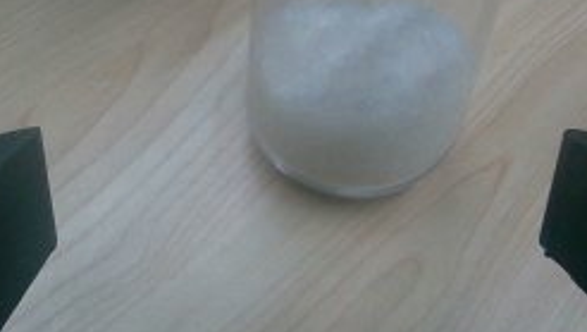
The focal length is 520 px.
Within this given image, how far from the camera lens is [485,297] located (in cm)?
17.2

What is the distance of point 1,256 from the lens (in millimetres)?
75

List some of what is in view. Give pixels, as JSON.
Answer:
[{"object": "white-powder jar", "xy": [363, 39]}]

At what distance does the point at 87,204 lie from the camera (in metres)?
0.179

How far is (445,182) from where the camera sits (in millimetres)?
189

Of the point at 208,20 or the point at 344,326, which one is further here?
the point at 208,20

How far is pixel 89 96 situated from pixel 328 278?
117mm

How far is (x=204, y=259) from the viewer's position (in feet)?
0.563

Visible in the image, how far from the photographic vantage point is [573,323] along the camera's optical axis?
0.169 m

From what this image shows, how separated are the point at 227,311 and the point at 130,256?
0.124 ft

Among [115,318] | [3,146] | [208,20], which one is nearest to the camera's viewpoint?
[3,146]

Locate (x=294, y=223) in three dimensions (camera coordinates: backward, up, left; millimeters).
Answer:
(-180, -20, 0)

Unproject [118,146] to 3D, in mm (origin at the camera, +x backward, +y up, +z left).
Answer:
(-191, 7, 66)

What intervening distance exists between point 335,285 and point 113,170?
0.292ft

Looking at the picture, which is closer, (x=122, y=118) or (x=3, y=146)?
(x=3, y=146)

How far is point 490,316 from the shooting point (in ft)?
0.554

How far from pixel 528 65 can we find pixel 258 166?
11.9cm

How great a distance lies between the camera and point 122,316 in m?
0.161
